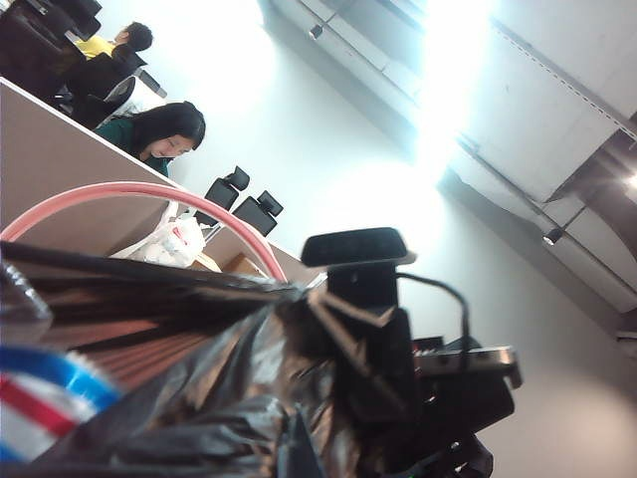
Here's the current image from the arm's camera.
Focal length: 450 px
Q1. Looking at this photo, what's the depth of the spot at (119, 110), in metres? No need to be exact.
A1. Measured from the camera, the spot at (119, 110) is 1.9 m away.

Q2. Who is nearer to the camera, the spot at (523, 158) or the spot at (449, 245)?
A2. When the spot at (523, 158) and the spot at (449, 245) are compared by distance to the camera, the closer is the spot at (523, 158).

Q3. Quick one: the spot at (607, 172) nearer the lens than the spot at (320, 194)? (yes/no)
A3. yes

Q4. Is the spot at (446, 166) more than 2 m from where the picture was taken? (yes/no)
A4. yes

